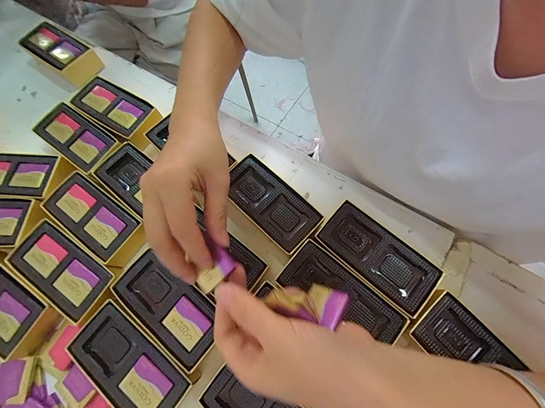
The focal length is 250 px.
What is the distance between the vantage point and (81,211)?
0.28m

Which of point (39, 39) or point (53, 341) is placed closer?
point (53, 341)

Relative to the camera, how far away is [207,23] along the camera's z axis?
0.903ft

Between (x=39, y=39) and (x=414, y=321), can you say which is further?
(x=39, y=39)

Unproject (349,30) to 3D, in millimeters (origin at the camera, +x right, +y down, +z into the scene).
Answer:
(63, -142, 201)

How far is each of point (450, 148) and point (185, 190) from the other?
20.6 cm

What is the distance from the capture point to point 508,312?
245mm

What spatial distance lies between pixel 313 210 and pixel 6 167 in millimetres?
372

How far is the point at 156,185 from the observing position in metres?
0.16

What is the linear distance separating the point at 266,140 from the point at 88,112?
0.772ft

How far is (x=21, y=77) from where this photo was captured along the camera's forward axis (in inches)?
15.33

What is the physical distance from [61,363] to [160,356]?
4.26 inches

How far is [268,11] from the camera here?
245 mm

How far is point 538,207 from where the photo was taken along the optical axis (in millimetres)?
176

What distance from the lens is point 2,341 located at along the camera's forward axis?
0.765ft

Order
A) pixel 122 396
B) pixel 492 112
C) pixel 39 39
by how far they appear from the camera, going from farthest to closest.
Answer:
pixel 39 39
pixel 122 396
pixel 492 112

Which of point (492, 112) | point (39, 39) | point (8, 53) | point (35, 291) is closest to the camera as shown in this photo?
point (492, 112)

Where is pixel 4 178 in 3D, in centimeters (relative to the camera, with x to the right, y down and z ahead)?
(-32.1, -3.0, 29.5)

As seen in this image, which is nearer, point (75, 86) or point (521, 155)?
point (521, 155)

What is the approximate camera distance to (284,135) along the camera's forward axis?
46.66 inches

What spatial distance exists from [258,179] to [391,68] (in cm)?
16.2

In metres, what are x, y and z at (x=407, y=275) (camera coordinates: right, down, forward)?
(0.131, 0.070, 0.238)
